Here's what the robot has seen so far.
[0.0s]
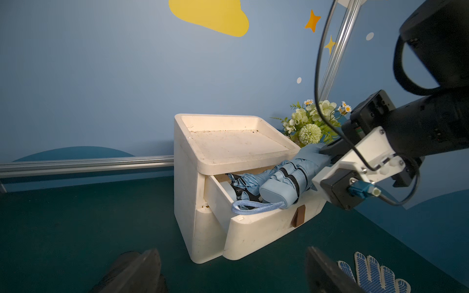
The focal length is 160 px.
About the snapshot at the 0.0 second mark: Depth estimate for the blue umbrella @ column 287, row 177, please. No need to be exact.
24 cm

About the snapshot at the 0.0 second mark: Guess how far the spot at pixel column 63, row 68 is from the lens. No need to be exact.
40 cm

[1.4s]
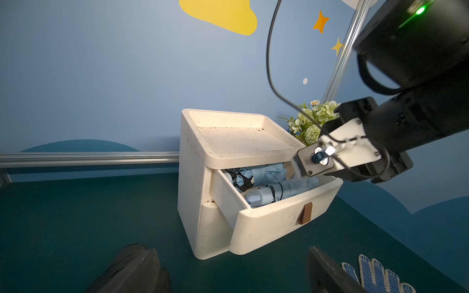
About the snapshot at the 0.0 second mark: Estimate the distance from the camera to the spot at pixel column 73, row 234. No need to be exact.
38 cm

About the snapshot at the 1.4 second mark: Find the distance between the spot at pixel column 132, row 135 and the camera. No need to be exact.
55 cm

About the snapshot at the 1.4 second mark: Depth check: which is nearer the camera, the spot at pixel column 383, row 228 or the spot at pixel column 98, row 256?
the spot at pixel column 98, row 256

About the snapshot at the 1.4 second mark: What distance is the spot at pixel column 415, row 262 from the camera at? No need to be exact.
46 cm

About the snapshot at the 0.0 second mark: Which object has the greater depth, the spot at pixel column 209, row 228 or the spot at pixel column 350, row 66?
the spot at pixel column 350, row 66

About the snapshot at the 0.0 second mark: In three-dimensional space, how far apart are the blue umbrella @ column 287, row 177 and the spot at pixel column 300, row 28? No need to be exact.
60 cm

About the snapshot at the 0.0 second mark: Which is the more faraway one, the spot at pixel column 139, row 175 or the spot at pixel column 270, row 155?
the spot at pixel column 139, row 175

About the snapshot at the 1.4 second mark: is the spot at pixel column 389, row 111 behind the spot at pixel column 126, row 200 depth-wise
no

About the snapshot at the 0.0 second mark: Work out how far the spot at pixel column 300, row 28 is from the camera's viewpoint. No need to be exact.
59 cm

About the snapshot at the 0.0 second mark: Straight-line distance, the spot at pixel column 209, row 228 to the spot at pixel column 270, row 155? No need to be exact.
17 cm

